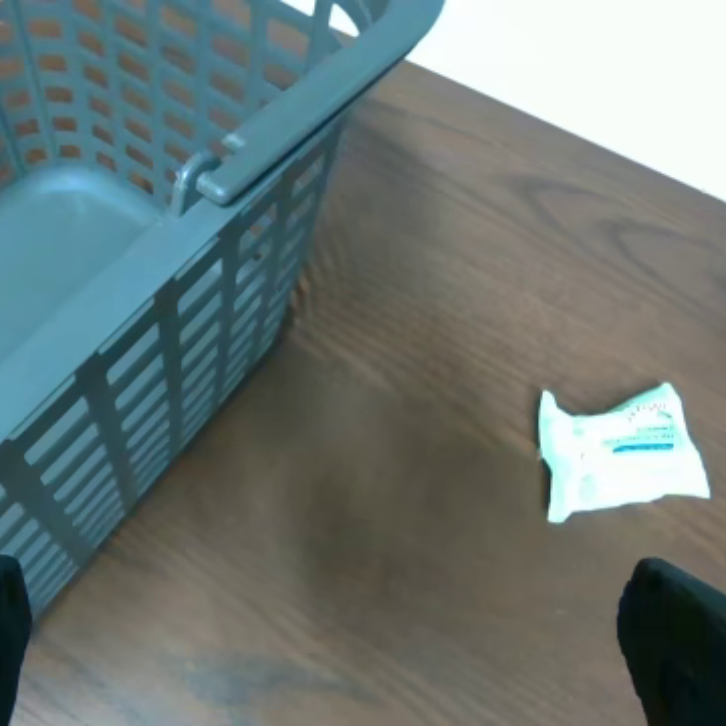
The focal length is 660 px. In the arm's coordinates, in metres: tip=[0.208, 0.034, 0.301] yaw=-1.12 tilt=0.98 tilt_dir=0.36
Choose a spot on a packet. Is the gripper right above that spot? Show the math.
Packet: pixel (622, 454)
Spot straight below the gripper: (241, 700)
Gap right in the picture ≈ 0.240 m
Gap up in the picture ≈ 0.146 m
Picture right, in the arm's axes = (cos(yaw), sin(yaw)) = (cos(-1.12), sin(-1.12)) = (0.436, -0.900)
Picture up, in the arm's axes = (-sin(yaw), cos(yaw)) = (0.900, 0.436)
Move = gap right × picture right + gap up × picture up = 0.240 × (0.436, -0.900) + 0.146 × (0.900, 0.436) = (0.236, -0.152) m
New position = tip + move = (0.208, 0.034) + (0.236, -0.152) = (0.444, -0.118) m
Length of the move = √(0.236² + (-0.152)²) = 0.281 m
Lined up (within 0.02 m)? 0.281 ≥ 0.02, so no
